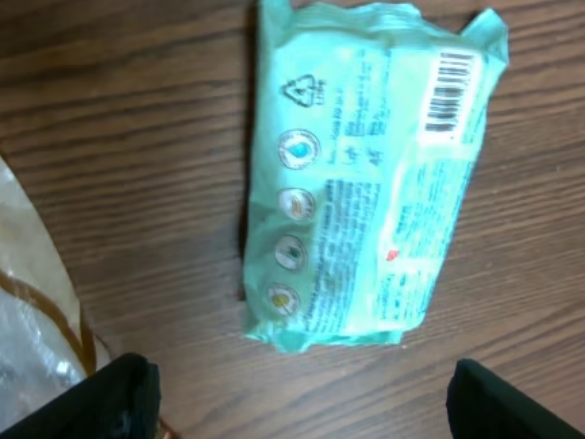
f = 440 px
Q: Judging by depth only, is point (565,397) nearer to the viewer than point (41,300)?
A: no
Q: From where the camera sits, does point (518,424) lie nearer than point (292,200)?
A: yes
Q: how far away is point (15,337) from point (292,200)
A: Somewhere around 11.2 cm.
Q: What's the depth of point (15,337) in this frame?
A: Somewhere near 15.7 cm.
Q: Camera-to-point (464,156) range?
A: The camera is 14.5 cm from point (464,156).
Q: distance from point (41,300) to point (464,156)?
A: roughly 15.6 cm
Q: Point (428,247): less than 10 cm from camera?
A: no
